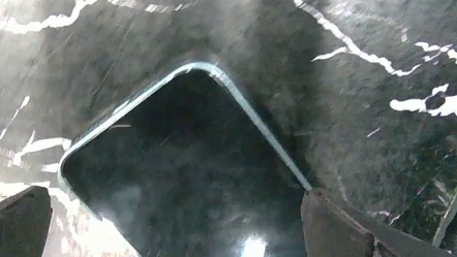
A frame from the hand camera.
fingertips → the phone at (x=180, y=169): 13 mm
